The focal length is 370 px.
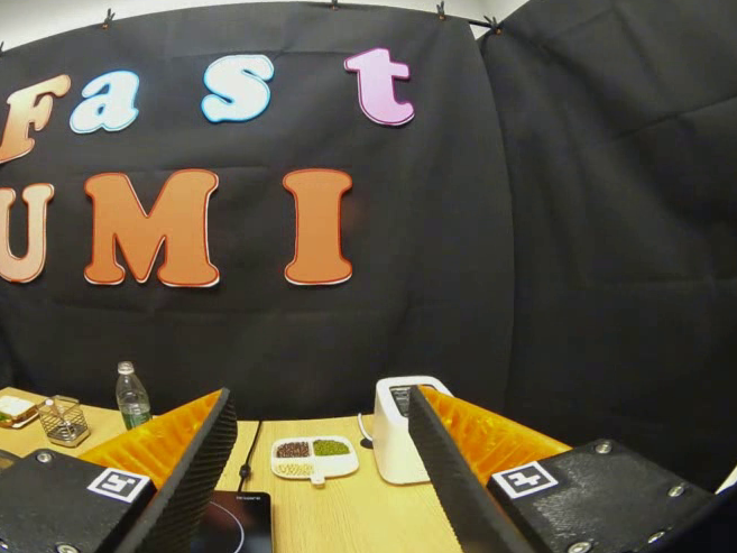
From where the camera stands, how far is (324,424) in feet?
2.597

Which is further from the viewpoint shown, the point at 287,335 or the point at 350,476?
the point at 287,335

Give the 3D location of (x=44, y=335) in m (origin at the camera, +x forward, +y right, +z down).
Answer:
(0.710, -0.918, 0.238)

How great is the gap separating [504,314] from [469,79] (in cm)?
84.7

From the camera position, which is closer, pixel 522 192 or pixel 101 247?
pixel 101 247

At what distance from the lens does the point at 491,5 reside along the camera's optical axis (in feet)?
3.240

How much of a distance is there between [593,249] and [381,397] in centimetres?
64.0

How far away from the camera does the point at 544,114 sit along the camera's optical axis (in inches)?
33.65

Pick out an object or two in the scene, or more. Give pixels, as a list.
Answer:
- flat black glass induction cooktop (231,547)

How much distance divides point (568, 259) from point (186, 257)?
98.4cm

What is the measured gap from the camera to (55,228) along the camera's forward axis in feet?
2.304

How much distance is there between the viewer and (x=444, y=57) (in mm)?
967

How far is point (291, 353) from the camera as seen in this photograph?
905 millimetres

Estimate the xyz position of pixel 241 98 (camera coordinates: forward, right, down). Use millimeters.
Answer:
(824, -337, -551)

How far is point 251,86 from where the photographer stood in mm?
828

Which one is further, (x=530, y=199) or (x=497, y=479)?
(x=530, y=199)

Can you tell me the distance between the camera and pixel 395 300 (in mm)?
972

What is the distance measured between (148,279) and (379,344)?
0.644 meters
